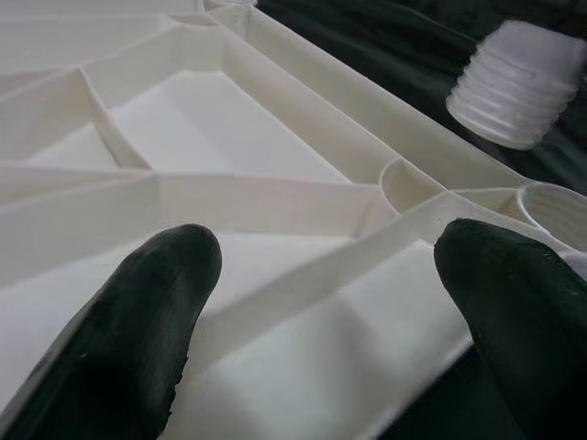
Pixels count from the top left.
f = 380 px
As for the spot at pixel <339, 385> and the spot at pixel <489, 240>, the farther away is the spot at pixel <339, 385>.
From where the picture was taken, the spot at pixel <280, 83> is about 24.8 centimeters away.
Looking through the camera, the spot at pixel <326, 371> is about 13.0 centimeters away.
Seen from the camera, the spot at pixel <516, 315> lies at a depth of 6.8 centimeters.
By my estimate, the spot at pixel <537, 291> is 6.5 centimeters from the camera.
The spot at pixel <153, 322> sits 6.6 centimeters from the camera.
The spot at pixel <153, 322> and the spot at pixel <326, 371> sit about 8.2 centimeters from each other.
